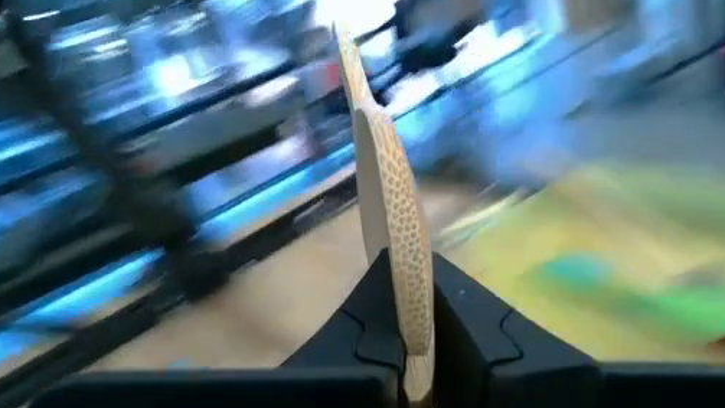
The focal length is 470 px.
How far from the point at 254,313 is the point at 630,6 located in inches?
133.58

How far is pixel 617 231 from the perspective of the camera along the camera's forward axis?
0.406 metres

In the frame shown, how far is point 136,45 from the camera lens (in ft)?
7.221

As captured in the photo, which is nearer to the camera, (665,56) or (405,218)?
(405,218)

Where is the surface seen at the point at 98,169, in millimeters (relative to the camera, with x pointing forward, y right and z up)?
(553, -311, 41)

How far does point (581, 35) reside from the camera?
10.205 feet

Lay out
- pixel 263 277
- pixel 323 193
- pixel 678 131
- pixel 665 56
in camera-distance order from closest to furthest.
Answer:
pixel 263 277
pixel 323 193
pixel 678 131
pixel 665 56

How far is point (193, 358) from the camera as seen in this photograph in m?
0.563

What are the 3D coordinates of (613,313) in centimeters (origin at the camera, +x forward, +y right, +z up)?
(37.5, 20.3, -8.9)

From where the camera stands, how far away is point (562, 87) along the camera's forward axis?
3168 mm

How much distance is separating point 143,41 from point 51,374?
1983mm

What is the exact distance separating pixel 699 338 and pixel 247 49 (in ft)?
8.065

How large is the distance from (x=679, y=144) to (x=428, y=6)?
5.393 ft

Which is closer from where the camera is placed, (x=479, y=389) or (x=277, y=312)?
(x=479, y=389)

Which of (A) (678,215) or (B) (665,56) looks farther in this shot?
(B) (665,56)

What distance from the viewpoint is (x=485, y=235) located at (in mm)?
439

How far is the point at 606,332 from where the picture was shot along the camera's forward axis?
36.5 centimetres

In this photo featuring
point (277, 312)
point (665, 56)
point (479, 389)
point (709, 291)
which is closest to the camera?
point (479, 389)

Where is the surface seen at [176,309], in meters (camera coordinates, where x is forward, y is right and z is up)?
(0.685, -0.268, -0.152)

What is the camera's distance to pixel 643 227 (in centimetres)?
40.2

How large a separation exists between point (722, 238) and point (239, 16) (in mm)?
2440

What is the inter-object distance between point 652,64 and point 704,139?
126.1cm

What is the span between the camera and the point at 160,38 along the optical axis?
2248mm
